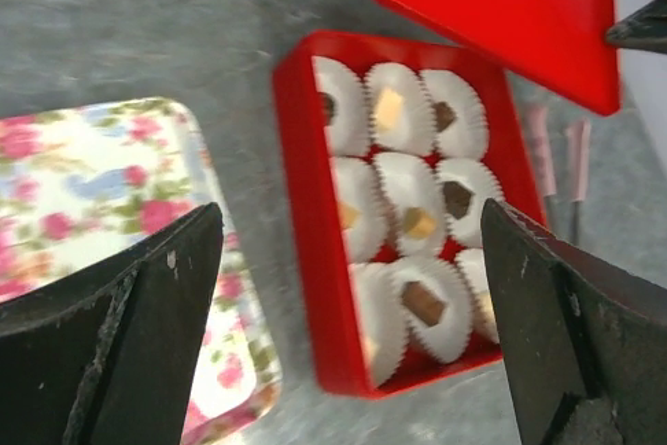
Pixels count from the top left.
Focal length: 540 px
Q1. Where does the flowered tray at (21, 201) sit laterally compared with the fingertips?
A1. Left by 18.8 cm

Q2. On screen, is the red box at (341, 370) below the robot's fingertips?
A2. Yes

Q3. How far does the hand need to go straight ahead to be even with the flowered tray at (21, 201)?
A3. About 8.9 cm

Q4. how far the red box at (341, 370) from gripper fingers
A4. About 22.3 cm

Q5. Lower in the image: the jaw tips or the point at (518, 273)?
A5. The point at (518, 273)

